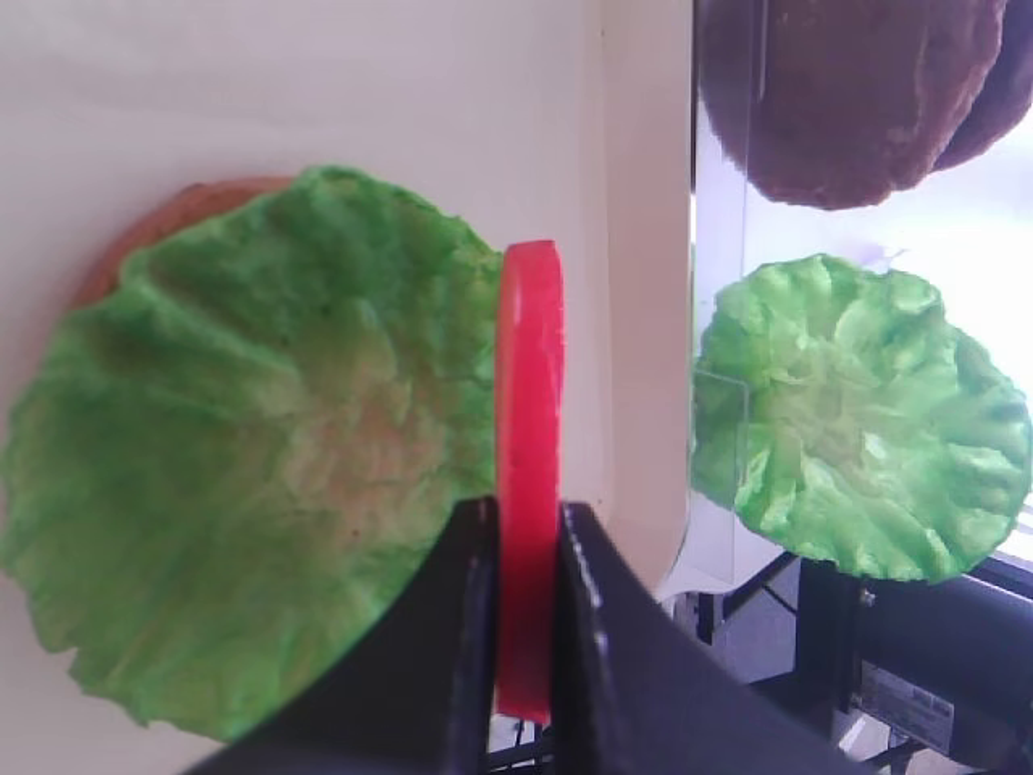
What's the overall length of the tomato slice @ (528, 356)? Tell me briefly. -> around 65 millimeters
